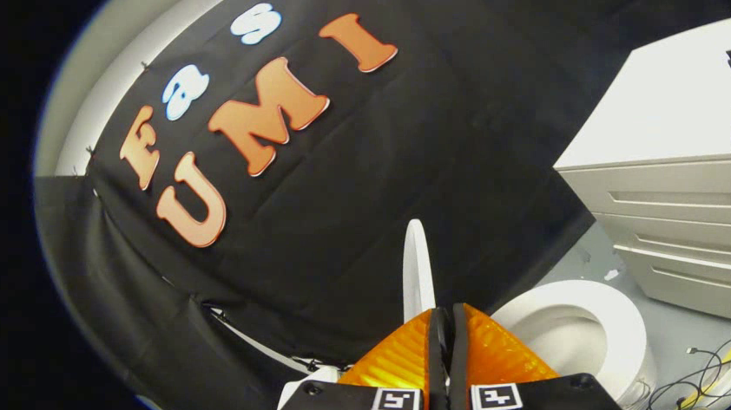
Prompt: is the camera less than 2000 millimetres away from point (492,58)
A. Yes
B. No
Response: A.

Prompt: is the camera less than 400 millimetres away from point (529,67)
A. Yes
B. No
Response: B.

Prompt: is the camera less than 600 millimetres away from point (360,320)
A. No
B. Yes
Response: A.

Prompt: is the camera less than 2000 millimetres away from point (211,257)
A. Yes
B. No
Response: A.

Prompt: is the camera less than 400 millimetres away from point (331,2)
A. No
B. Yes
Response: A.

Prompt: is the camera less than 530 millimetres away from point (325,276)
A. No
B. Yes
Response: A.

